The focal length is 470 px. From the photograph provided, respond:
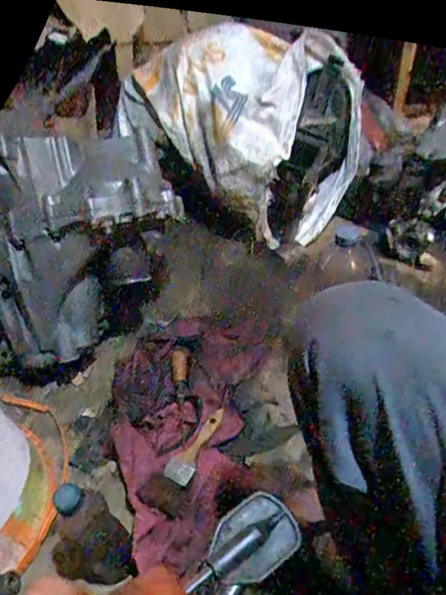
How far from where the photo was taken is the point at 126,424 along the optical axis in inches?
32.35

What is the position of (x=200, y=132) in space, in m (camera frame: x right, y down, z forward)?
(-0.049, -0.358, 1.021)

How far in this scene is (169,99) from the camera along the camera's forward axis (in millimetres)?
1057

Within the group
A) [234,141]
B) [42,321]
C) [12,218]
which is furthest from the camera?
[234,141]

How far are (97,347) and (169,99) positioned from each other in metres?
0.577

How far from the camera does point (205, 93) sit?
3.357 ft

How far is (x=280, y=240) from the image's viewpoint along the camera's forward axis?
3.567 ft

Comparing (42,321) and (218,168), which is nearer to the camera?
(42,321)

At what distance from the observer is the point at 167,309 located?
876 mm

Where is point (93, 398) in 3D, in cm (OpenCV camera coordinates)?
(-24.2, 18.7, 87.9)

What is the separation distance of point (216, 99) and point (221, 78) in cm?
5.6

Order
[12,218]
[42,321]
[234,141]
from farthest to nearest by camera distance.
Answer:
[234,141]
[42,321]
[12,218]

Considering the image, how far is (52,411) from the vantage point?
34.73 inches

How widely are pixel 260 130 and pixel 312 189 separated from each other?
19.4 cm

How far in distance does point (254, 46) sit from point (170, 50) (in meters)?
0.187

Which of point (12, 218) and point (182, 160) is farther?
point (182, 160)

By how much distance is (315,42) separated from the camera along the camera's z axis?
1063 millimetres

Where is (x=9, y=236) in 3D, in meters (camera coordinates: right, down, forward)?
(-0.350, -0.099, 0.773)

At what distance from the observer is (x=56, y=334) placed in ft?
2.829

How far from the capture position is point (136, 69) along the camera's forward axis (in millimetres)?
1139

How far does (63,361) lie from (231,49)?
0.798 m

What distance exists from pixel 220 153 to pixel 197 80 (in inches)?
6.90

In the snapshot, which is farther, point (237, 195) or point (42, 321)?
point (237, 195)
